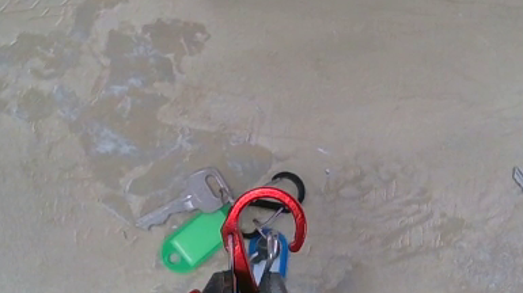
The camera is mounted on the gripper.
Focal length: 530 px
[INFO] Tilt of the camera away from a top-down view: 21 degrees
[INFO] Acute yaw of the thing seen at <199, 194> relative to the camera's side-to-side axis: 28 degrees
